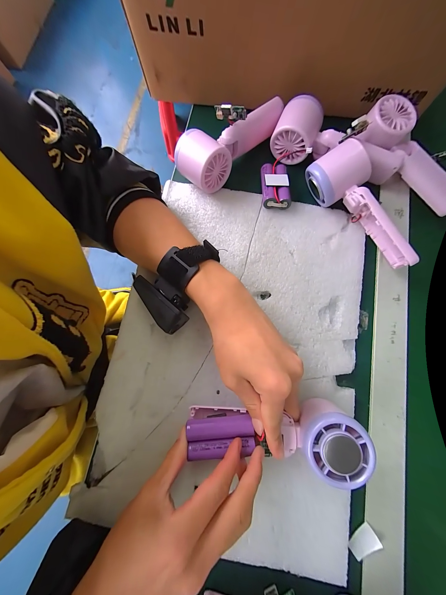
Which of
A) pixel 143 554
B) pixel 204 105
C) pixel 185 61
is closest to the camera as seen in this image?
pixel 143 554

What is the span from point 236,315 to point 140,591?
193mm

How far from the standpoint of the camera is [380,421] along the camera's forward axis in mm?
233

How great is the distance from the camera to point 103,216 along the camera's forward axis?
0.219 metres

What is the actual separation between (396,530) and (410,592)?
422 millimetres

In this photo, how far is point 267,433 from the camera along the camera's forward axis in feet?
0.595

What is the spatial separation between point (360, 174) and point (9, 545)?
21.33 inches

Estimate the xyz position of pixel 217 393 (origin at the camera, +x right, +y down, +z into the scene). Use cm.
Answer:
(-0.6, 11.0, 23.5)

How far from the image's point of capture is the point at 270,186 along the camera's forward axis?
0.875 ft

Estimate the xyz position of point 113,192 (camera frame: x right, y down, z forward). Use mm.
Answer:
(-116, -111, 218)

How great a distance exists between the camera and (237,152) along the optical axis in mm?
282

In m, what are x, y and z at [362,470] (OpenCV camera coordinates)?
(0.115, 0.143, 0.169)

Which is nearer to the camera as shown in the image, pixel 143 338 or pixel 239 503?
pixel 239 503

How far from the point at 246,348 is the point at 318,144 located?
0.941 feet

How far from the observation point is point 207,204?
281mm

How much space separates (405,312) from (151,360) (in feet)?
1.048

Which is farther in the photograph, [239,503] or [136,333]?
[136,333]

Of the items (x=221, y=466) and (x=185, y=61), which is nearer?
(x=221, y=466)

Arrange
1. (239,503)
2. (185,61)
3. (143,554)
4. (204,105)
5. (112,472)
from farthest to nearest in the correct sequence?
(204,105)
(185,61)
(112,472)
(239,503)
(143,554)

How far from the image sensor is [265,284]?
259mm

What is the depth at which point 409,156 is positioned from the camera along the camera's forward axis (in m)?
0.263

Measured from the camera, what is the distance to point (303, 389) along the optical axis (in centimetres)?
23.2

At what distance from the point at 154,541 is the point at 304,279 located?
0.266 meters
